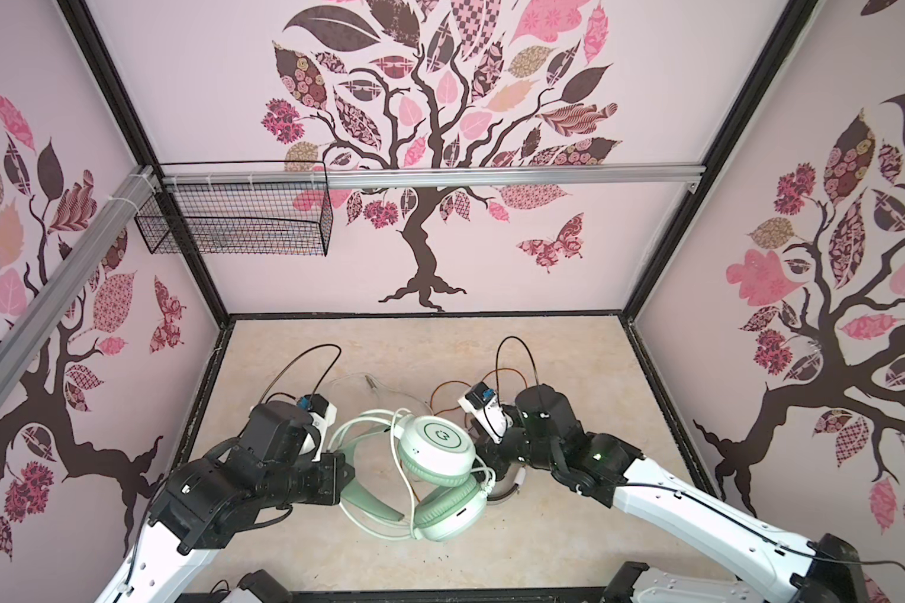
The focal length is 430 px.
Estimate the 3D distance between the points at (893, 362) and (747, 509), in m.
0.407
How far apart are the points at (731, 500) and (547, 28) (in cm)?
100.0
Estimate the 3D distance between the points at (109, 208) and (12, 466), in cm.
46.1
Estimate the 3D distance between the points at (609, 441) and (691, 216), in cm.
73.0
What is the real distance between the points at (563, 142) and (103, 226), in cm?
90.7
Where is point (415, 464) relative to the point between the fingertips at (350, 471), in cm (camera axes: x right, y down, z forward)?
10.0, -4.7, -14.4
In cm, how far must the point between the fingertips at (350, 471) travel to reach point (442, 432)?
19.0
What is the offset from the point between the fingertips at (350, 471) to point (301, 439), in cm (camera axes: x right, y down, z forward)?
-3.2, -8.4, -17.4
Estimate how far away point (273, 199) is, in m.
0.945
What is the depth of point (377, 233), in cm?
108.5
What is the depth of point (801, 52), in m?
0.744
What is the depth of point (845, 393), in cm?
66.8
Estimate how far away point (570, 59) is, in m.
0.787
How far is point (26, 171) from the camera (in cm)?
63.1
